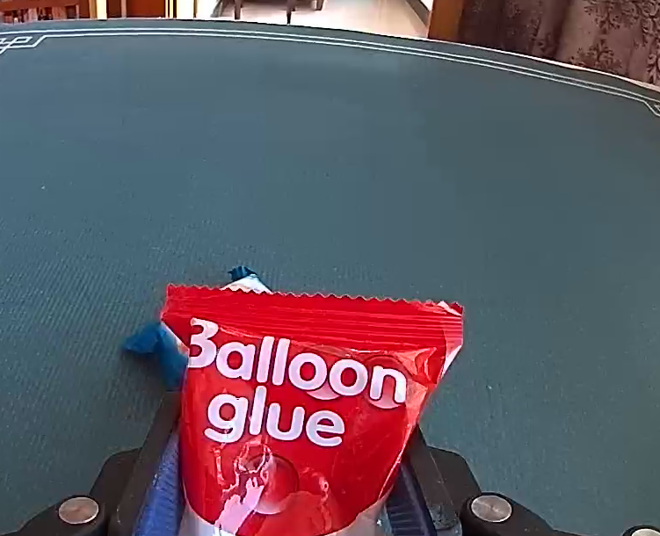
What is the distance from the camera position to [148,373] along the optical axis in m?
0.182

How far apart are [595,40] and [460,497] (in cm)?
93.0

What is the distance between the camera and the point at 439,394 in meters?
0.192

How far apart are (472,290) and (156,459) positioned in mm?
175

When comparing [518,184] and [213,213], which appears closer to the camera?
[213,213]

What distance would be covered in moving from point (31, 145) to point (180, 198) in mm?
108

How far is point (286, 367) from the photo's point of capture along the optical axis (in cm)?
10.2

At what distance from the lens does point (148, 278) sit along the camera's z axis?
214 millimetres

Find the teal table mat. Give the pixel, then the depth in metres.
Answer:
(286, 158), 0.289 metres

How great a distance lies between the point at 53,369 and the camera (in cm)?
17.6

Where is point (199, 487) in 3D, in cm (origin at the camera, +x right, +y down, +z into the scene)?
(-2.3, 4.0, 9.2)

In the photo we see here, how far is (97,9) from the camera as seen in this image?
1.101 metres

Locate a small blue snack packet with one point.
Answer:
(152,347)

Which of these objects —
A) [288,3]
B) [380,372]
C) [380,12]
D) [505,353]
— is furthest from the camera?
[380,12]

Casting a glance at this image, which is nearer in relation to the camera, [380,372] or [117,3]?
[380,372]

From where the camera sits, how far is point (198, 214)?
24.7 centimetres

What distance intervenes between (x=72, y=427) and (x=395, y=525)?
0.121 meters

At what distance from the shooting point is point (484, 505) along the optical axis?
78 millimetres

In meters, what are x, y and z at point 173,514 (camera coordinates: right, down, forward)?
(-0.028, 0.045, 0.088)
